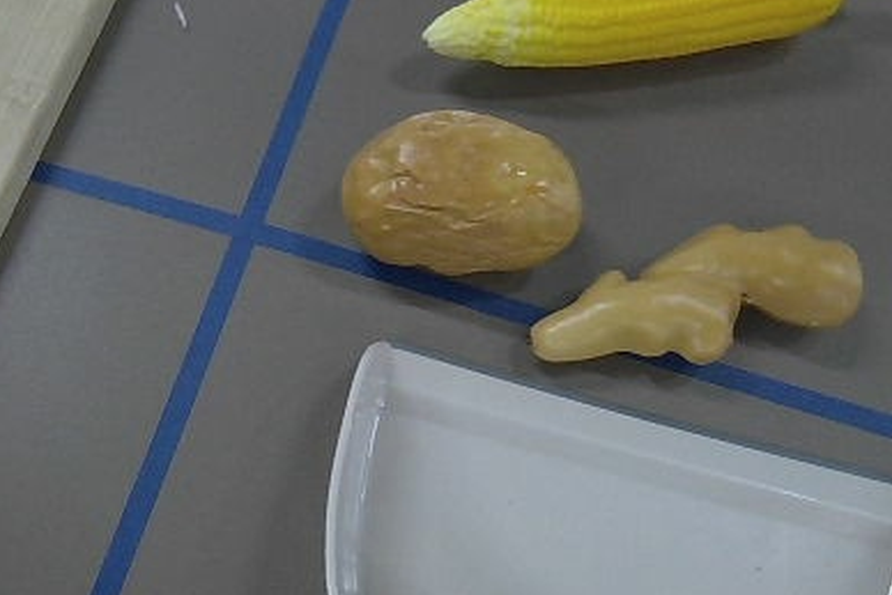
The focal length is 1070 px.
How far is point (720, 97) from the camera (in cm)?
47.7
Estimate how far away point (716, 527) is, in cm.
41.3
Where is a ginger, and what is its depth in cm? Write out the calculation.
Pixel: (785, 272)
Opposite edges: (532, 346), (854, 252)
Size in pixels = √((854 - 532)² + (346 - 252)²) = 335 px
True size ≈ 13.3 cm
Distance = focal length × true size / size in pixels = 1070 × 13.3 / 335 = 42.5 cm
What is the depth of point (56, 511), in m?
0.40
